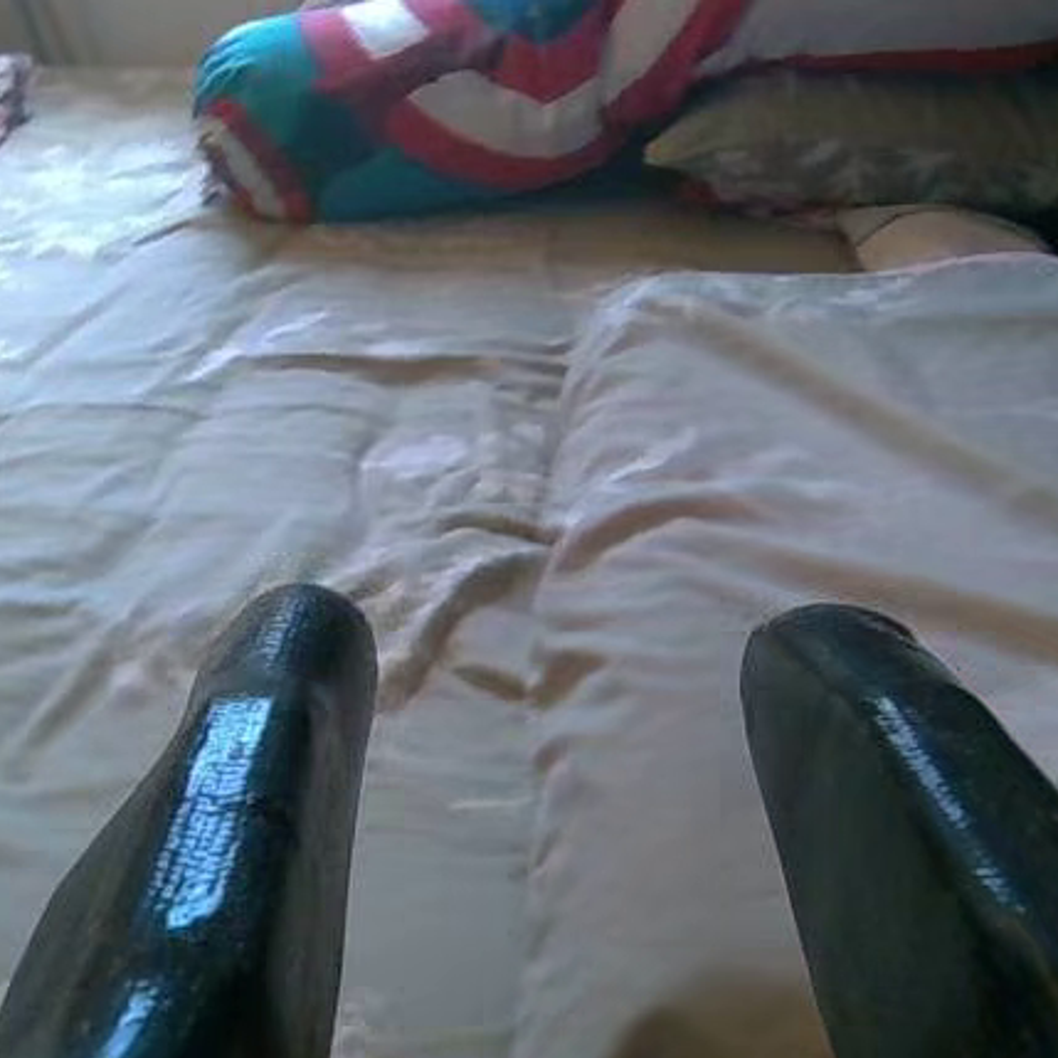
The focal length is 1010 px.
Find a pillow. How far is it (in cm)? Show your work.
Location: (787, 141)
Opposite edges: (874, 204), (876, 76)
Apparent size = √((876 - 874)² + (204 - 76)²) = 128 px
True size ≈ 10.4 cm
Distance from the camera = focal length · true size / apparent size = 1010 · 10.4 / 128 = 82.1 cm
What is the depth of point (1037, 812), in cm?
6.5
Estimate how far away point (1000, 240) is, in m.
0.810
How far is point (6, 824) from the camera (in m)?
0.448
